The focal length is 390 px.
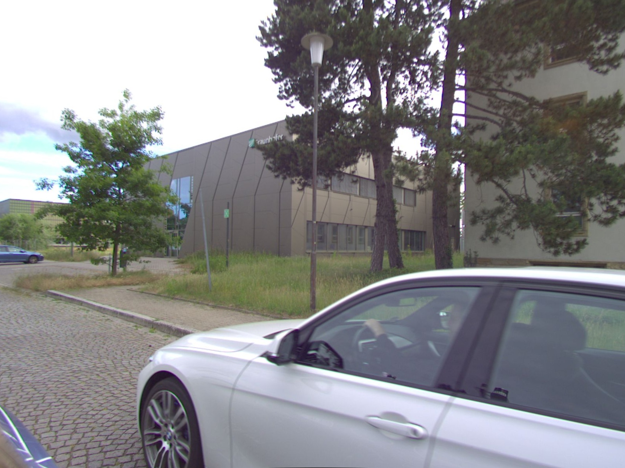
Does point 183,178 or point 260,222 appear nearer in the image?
point 260,222

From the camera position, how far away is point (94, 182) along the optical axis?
1397 centimetres

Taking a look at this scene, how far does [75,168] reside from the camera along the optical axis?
1383 centimetres

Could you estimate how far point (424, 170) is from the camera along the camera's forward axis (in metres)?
9.40

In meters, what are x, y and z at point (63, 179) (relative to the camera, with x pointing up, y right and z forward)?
(2.06, -9.58, 15.21)

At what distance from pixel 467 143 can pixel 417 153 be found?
1185mm

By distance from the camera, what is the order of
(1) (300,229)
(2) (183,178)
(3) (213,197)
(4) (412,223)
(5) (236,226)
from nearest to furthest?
(1) (300,229), (5) (236,226), (3) (213,197), (2) (183,178), (4) (412,223)

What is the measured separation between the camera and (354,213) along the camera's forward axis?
31862mm

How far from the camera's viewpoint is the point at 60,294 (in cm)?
1169

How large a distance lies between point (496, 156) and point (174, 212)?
1241cm

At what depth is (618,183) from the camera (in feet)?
33.0

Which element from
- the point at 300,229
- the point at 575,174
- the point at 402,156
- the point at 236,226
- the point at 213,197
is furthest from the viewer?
the point at 213,197

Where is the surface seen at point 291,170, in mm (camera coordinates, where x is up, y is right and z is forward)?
(2035, -662, 12766)

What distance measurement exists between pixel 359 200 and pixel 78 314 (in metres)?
25.8

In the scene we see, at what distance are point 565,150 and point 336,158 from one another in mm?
5773

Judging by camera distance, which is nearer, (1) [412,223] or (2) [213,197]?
(2) [213,197]

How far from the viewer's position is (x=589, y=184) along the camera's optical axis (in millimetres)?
10647

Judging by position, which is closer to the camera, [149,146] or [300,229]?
[149,146]

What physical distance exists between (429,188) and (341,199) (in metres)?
19.9

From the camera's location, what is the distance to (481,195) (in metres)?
18.0

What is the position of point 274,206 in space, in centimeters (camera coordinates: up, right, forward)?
(192, -268, 2769)

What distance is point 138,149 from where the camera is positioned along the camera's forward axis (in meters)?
15.7

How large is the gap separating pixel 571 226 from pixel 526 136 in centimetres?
272
